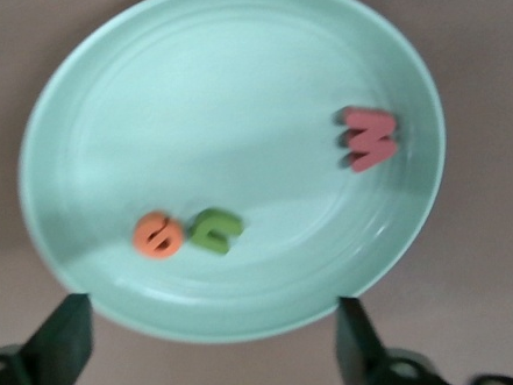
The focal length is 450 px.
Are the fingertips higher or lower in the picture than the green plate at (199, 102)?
lower
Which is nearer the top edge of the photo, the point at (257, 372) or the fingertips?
the fingertips
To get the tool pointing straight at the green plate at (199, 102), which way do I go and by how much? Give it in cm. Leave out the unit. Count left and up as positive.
[1.1, 7.4]
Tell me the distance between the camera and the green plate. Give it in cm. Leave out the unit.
21.2
